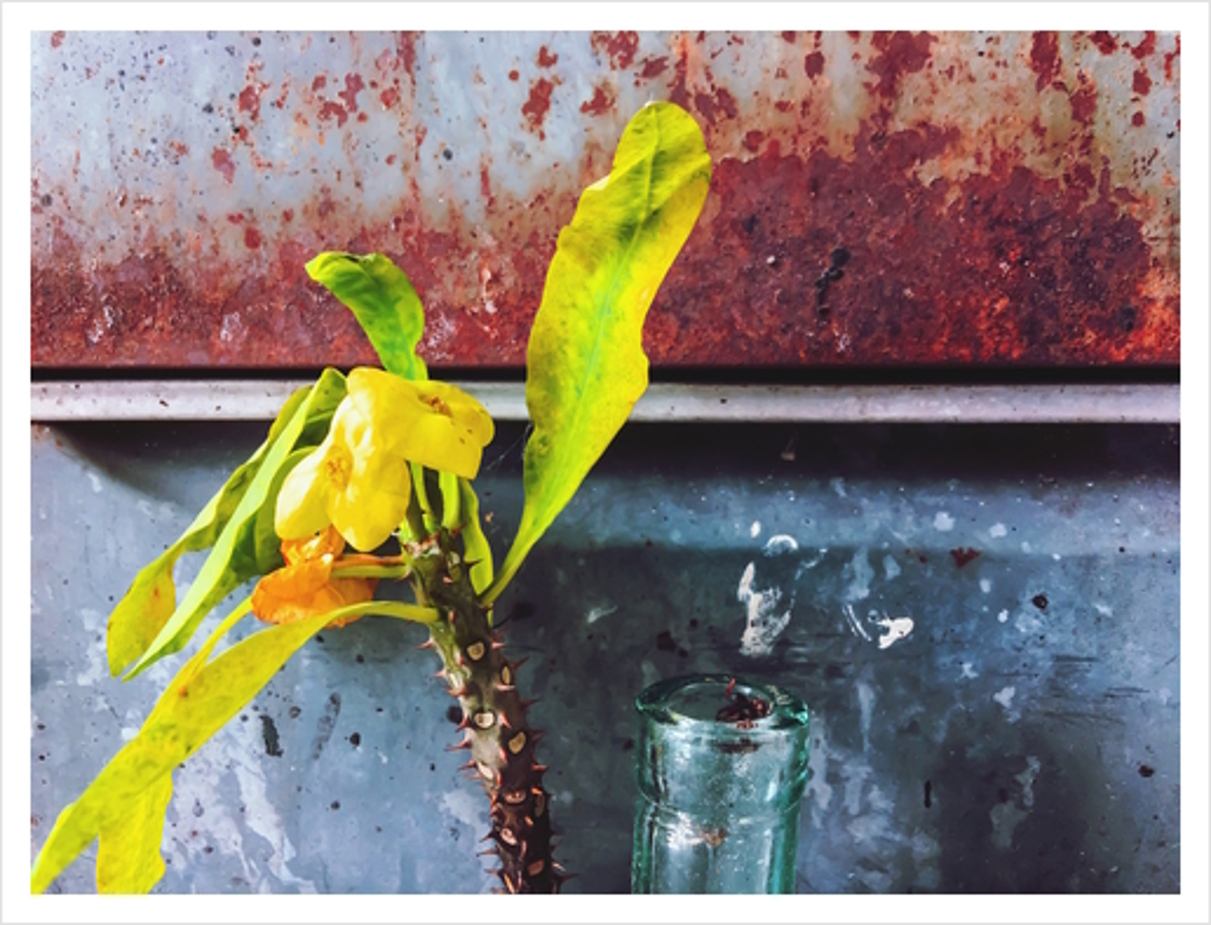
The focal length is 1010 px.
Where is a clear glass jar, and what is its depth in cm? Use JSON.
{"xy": [719, 785], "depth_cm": 18.3}
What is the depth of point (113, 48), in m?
0.22
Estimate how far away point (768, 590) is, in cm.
22.0
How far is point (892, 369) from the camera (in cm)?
21.4
